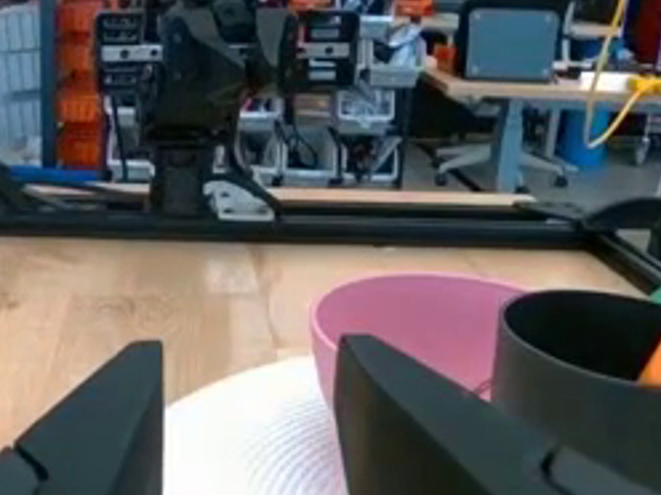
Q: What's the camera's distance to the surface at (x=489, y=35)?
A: 2.4 m
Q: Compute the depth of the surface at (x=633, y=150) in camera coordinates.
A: 4.3 m
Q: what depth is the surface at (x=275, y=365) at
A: 0.5 m
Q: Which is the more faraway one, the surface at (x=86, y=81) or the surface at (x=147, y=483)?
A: the surface at (x=86, y=81)
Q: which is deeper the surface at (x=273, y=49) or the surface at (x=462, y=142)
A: the surface at (x=462, y=142)
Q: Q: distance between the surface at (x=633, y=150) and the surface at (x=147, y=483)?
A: 4.5 m
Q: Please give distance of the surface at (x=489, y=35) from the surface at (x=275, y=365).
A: 2.0 m
